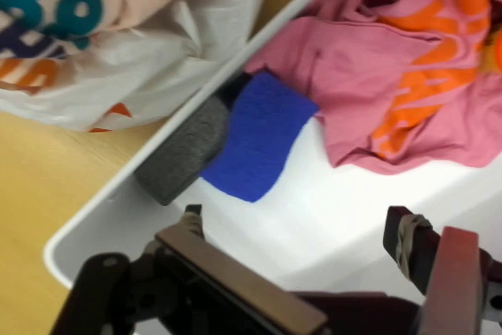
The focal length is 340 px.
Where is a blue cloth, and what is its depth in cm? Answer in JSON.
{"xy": [273, 110], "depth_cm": 30.6}
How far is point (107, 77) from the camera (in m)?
0.231
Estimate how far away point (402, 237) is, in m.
0.147
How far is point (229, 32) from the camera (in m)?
0.263
